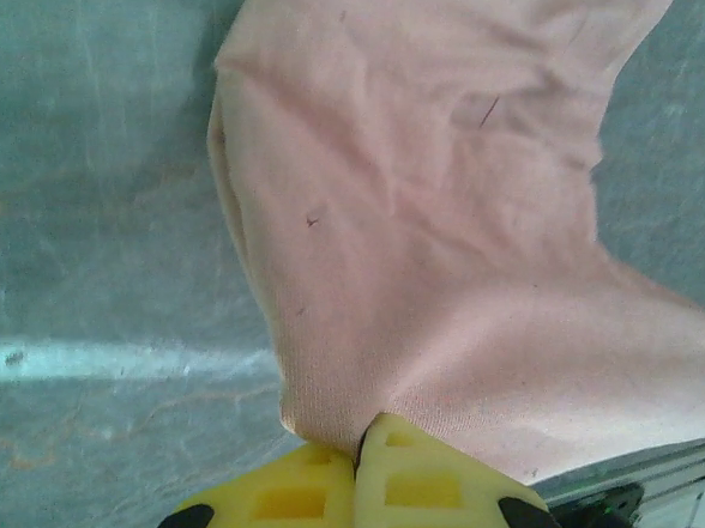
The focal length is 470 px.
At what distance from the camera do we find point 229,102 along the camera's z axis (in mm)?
178

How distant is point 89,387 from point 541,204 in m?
0.256

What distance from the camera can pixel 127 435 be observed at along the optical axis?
201 mm

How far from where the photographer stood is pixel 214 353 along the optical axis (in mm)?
213

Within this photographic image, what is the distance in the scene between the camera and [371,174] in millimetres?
210

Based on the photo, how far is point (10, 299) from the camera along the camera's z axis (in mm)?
166

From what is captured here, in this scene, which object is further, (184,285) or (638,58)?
(638,58)

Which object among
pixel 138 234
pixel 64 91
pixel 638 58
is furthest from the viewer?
pixel 638 58

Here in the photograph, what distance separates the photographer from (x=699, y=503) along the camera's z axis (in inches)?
25.30

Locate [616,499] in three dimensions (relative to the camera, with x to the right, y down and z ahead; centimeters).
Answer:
(27.4, 24.5, 48.1)

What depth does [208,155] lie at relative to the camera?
7.49 inches

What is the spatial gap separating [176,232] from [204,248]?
13 millimetres

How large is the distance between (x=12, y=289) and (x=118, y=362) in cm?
4.8

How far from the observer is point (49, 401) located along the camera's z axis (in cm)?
18.1

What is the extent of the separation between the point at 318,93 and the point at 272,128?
0.089 feet

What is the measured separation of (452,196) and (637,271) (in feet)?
0.806

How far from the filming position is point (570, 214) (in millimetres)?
306

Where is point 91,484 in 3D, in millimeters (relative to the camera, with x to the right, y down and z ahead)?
(-111, 94, 197)

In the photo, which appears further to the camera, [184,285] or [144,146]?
[184,285]

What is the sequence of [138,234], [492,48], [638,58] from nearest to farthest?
[138,234] → [492,48] → [638,58]

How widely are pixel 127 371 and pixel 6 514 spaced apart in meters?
0.070

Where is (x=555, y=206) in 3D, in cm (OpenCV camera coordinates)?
(12.7, -3.6, 29.5)

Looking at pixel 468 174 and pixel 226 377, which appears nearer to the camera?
pixel 226 377
